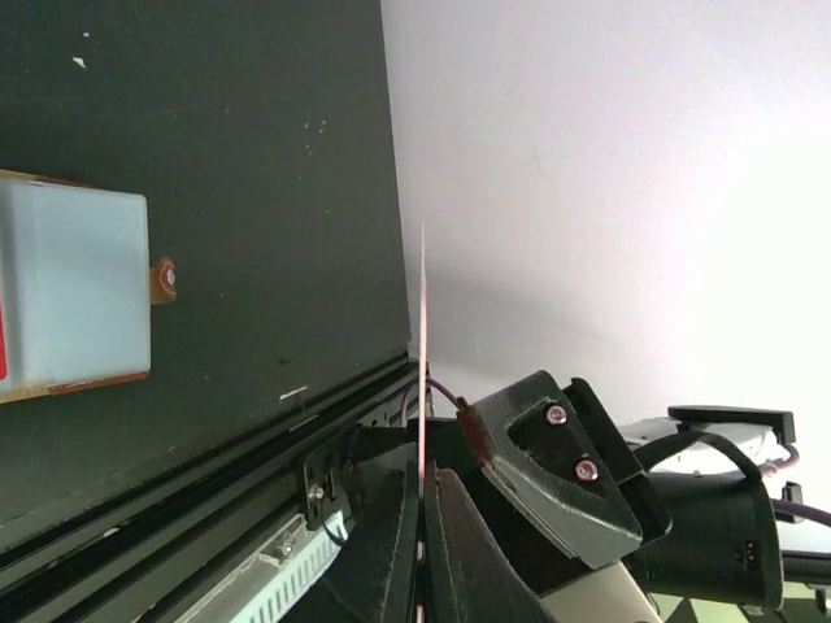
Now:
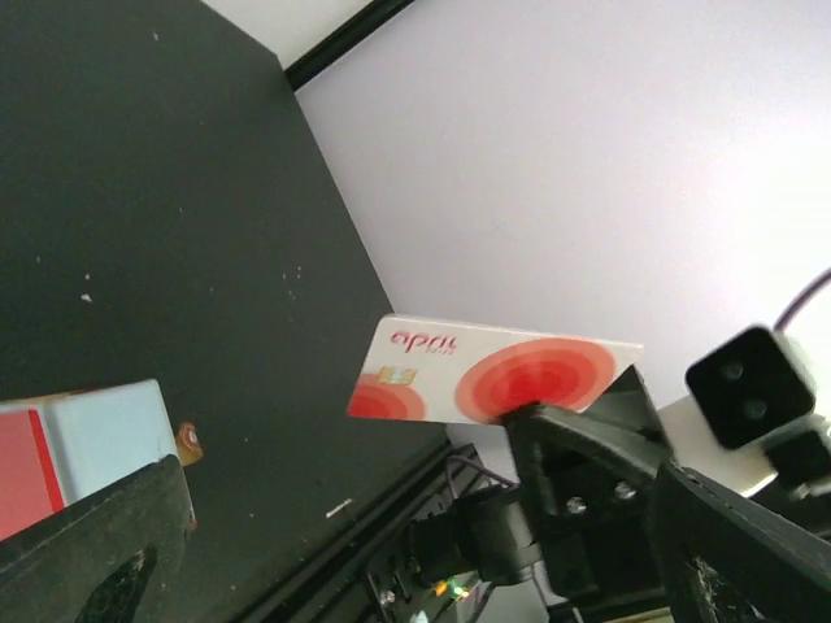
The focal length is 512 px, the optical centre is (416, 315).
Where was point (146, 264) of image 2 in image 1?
[161, 49]
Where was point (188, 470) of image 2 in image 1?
[156, 310]
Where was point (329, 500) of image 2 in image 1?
[286, 382]
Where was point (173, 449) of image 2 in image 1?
[145, 282]
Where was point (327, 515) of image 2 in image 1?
[281, 397]
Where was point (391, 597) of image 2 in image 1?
[319, 493]
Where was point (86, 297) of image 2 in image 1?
[79, 61]
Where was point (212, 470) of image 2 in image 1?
[178, 317]
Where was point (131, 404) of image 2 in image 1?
[109, 216]
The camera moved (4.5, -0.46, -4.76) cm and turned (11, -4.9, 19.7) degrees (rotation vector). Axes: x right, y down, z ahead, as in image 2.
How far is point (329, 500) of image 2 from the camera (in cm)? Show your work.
Match in image 1: (286, 382)
Lens distortion: small
Without the rotation = (286, 382) rotated by (-11, 4.9, -19.7) degrees = (374, 517)
Shift in x = 374 - 329 = 45 px
Pixels from centre = 374 - 416 = -42 px
Depth = (focal length · move right - pixels from centre · move ahead) / shift = (512 · 4.5 - (-42) · (-4.76)) / 45 = (2304 - 199.92) / 45 = 2104.08 / 45 = 46.8 cm
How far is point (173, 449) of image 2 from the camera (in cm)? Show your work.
Match in image 1: (145, 282)
Lens distortion: small
Without the rotation = (145, 282) rotated by (-11, 4.9, -19.7) degrees = (214, 463)
Shift in x = 214 - 173 = 41 px
Pixels from centre = 214 - 416 = -202 px
Depth = (focal length · move right - pixels from centre · move ahead) / shift = (512 · 4.5 - (-202) · (-4.76)) / 41 = (2304 - 961.52) / 41 = 1342.48 / 41 = 32.7 cm
